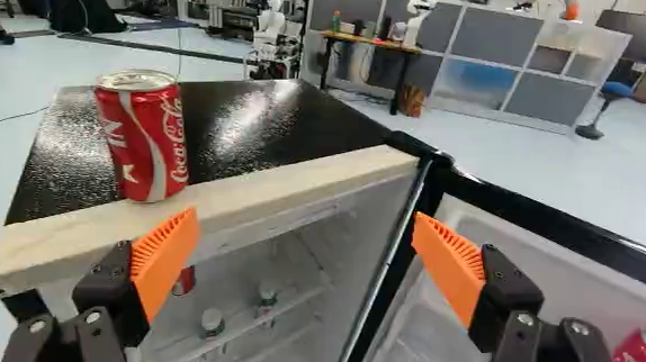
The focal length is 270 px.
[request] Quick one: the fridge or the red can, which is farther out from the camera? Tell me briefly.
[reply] The fridge, it's more distant.
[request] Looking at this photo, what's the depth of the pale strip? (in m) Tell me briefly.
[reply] Somewhere near 0.292 m.
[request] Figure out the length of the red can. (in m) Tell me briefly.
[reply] close to 0.107 m
